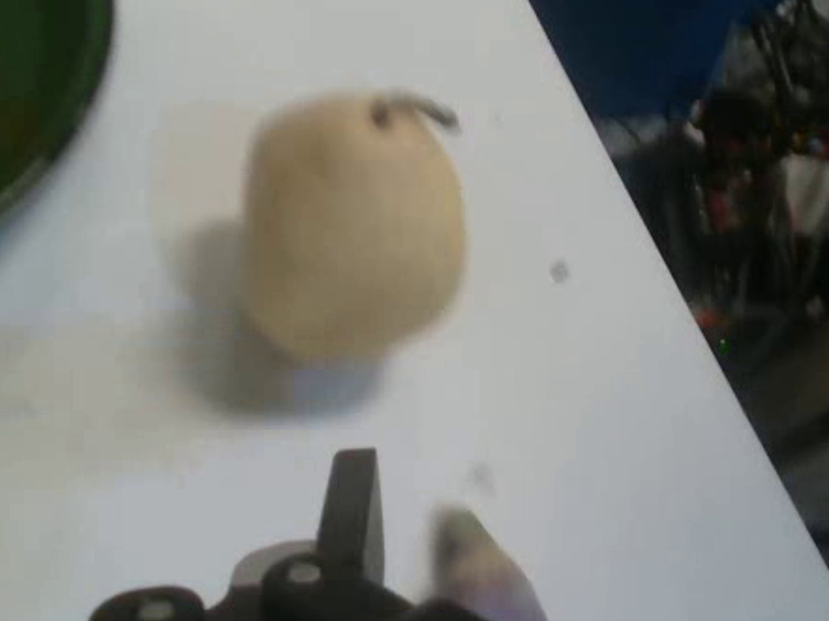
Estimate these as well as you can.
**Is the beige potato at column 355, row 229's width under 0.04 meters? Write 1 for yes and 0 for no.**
0

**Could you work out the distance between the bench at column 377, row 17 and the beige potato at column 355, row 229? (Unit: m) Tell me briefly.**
~0.166 meters

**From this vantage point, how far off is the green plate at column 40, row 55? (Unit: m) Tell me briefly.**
0.365 meters or so.

